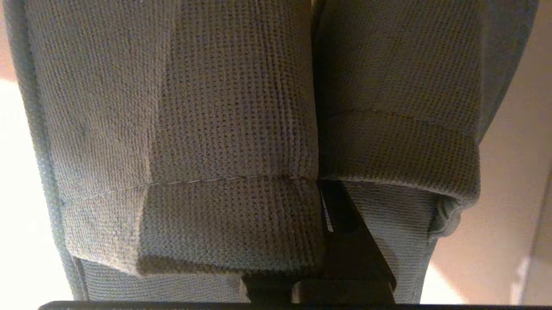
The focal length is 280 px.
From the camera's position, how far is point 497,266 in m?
0.174

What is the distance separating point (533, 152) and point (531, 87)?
41 mm

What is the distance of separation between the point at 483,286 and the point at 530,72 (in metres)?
0.141

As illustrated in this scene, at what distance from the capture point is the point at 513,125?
0.578 feet

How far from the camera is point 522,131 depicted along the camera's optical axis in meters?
0.175

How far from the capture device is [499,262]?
0.174 meters

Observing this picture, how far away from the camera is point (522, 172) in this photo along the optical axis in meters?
0.174

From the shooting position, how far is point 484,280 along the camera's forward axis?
175 mm

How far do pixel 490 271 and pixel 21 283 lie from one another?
1.288 ft

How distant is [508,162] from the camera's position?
175 millimetres

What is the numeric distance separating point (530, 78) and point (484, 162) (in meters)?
0.061

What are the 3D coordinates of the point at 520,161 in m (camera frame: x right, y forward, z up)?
(0.156, 0.174, -0.005)

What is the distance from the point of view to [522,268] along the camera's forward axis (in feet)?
0.567

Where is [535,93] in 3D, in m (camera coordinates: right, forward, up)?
(0.166, 0.175, 0.039)

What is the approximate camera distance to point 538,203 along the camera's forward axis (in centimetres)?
17.3

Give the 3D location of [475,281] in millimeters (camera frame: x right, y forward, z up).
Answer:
(128, 176, -82)
